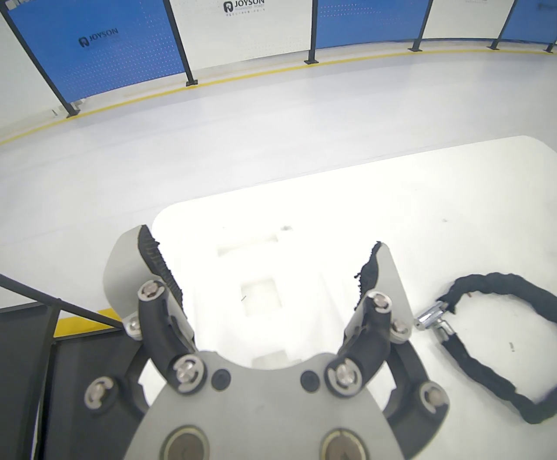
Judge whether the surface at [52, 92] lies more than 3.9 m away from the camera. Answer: No.
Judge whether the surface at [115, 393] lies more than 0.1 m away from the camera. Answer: No.
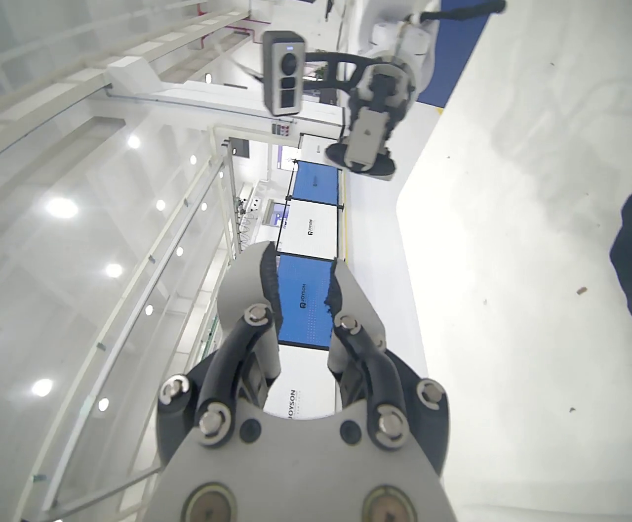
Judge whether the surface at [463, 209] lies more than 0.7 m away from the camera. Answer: No.
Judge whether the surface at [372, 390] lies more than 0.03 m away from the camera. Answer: Yes.
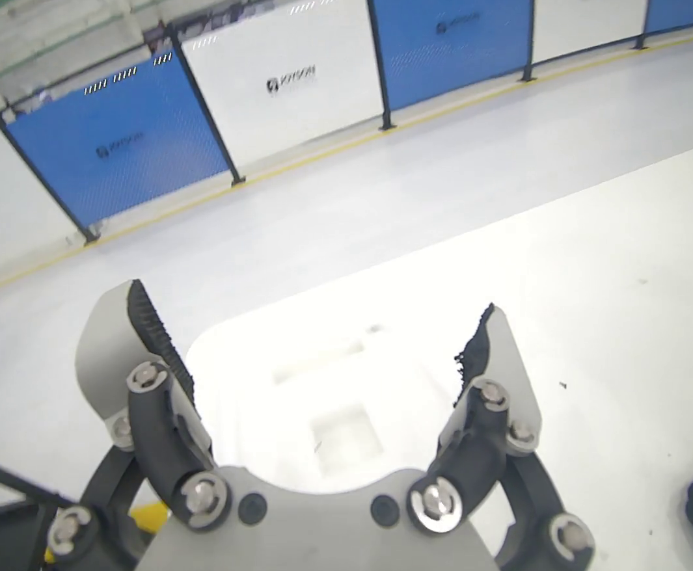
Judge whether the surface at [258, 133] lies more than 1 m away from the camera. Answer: Yes.
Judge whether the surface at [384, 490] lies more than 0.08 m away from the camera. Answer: No.
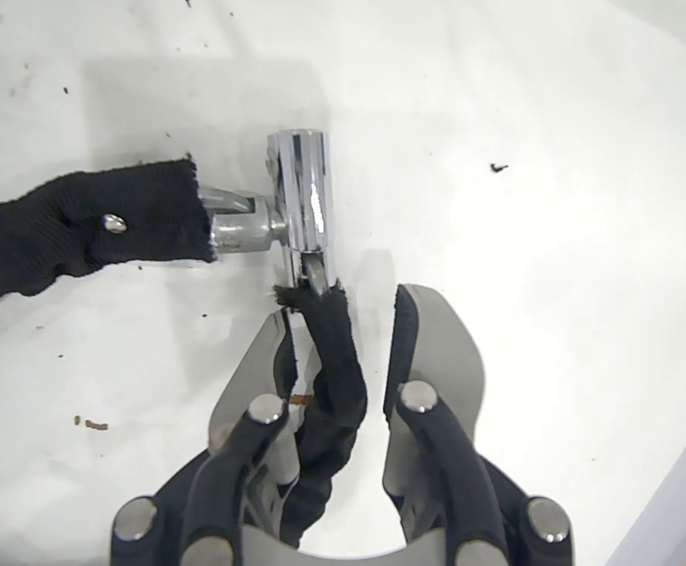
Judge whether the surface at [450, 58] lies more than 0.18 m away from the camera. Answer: No.
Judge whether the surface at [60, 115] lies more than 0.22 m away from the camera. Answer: No.
